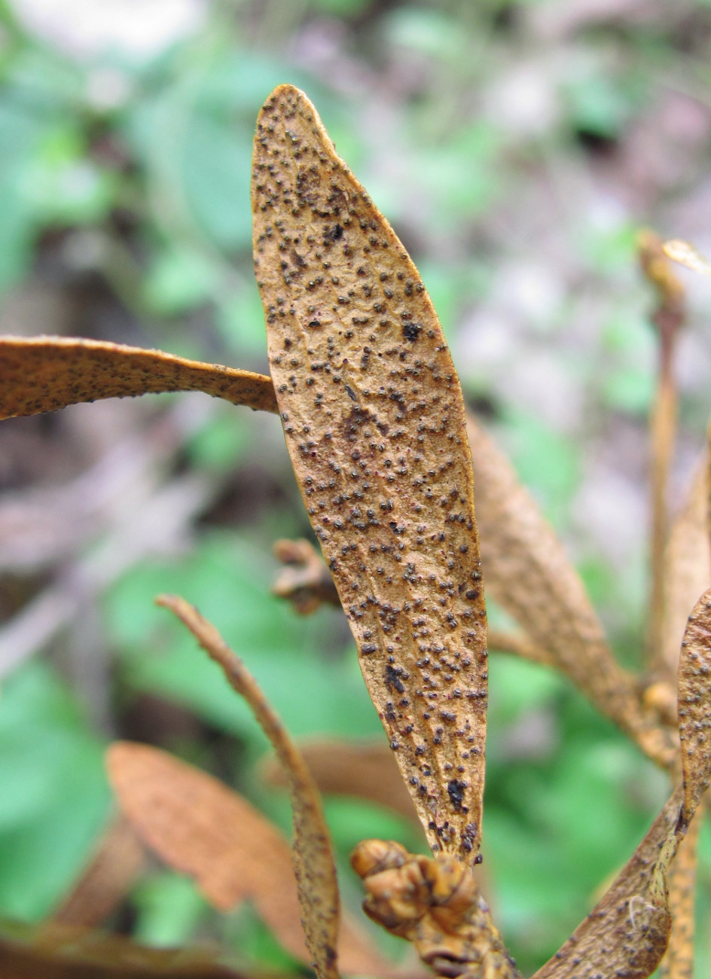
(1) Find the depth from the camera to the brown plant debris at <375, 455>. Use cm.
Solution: 7.4 cm.
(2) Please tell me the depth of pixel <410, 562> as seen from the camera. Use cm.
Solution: 7.4 cm.
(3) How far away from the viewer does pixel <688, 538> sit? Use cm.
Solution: 9.0 cm.
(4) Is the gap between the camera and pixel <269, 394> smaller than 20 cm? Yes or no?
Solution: Yes.
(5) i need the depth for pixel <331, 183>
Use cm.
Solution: 7.4 cm.
